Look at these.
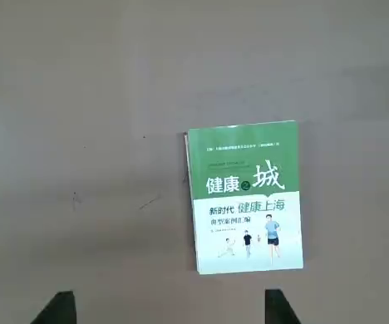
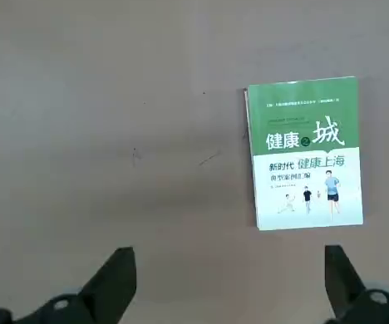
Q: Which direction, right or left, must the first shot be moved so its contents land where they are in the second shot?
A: right
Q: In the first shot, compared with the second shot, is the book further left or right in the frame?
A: left
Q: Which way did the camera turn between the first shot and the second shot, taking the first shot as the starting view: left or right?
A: left
